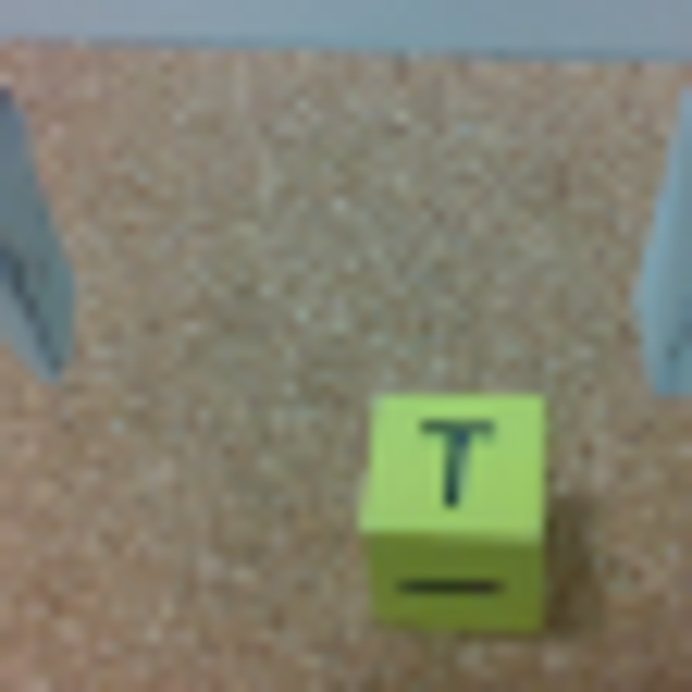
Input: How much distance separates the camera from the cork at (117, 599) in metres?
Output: Roughly 0.274 meters
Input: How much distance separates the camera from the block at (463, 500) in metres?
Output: Roughly 0.243 meters
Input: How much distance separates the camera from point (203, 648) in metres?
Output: Roughly 0.265 meters
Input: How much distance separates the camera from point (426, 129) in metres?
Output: Roughly 0.367 meters
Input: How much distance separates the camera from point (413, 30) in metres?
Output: Roughly 0.391 meters
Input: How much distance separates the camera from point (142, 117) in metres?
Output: Roughly 0.380 meters
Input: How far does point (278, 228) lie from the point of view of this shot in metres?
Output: Roughly 0.344 meters
